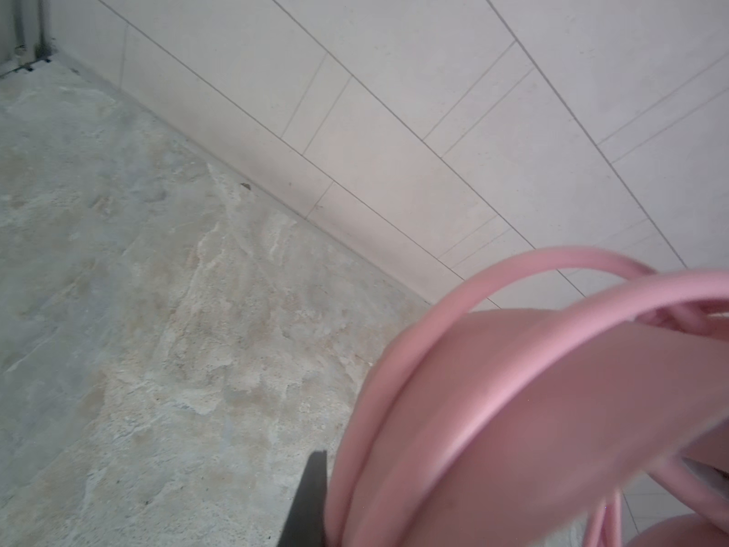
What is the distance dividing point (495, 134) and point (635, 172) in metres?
0.197

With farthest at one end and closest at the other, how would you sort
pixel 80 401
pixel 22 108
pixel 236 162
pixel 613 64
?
pixel 236 162
pixel 613 64
pixel 22 108
pixel 80 401

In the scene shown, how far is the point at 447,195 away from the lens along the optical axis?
50.4cm

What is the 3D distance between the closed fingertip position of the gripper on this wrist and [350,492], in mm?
30

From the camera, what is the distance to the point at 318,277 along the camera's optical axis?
1.503ft

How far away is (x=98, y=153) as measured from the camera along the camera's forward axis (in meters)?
0.320

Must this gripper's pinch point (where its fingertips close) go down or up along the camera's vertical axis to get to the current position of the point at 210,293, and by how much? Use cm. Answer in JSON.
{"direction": "up", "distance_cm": 3.4}

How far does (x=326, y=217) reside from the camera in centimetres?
53.7

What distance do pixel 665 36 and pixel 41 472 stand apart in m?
0.663

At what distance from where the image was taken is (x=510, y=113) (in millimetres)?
419

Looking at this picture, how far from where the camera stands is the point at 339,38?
0.367 meters

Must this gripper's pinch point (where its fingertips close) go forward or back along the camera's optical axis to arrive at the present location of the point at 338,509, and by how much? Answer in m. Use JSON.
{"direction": "back", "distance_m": 0.027}

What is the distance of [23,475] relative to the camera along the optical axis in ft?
0.573

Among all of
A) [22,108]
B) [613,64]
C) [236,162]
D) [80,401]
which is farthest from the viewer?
[236,162]

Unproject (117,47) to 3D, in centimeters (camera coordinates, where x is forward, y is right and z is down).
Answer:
(36.9, -31.6, -27.0)

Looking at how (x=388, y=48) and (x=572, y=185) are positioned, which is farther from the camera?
(x=572, y=185)

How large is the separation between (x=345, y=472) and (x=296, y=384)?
30.5 cm

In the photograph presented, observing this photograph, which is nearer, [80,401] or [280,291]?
[80,401]

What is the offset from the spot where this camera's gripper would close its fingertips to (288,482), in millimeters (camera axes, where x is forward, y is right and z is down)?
(200, -65, 141)

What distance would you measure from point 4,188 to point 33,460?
22.7 centimetres

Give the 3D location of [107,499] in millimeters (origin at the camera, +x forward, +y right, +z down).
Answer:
(197, -191, 157)

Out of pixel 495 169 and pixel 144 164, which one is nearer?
pixel 144 164

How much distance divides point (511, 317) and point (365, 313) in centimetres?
43.0

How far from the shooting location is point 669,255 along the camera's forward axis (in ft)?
1.836

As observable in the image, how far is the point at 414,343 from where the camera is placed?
0.070 metres

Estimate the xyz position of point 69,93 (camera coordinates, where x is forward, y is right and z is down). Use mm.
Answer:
(332, -349, -200)

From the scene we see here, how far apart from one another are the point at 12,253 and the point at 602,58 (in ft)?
1.994
